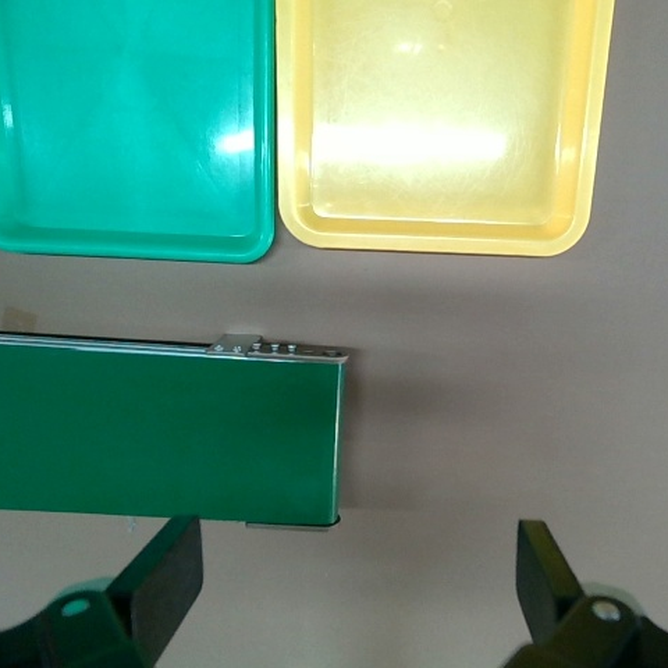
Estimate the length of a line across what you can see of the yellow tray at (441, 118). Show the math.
True size ≈ 26.4 cm
Edge pixels: (279, 128), (599, 128)
Apparent size = 599 - 279 = 320 px
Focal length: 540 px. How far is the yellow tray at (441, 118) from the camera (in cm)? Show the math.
Distance = focal length * true size / apparent size = 540 * 26.4 / 320 = 44.5 cm
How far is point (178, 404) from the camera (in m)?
0.45
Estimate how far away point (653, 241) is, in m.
0.49
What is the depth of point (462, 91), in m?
0.46
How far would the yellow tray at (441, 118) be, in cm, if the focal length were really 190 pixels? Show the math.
Distance = focal length * true size / apparent size = 190 * 26.4 / 320 = 15.7 cm
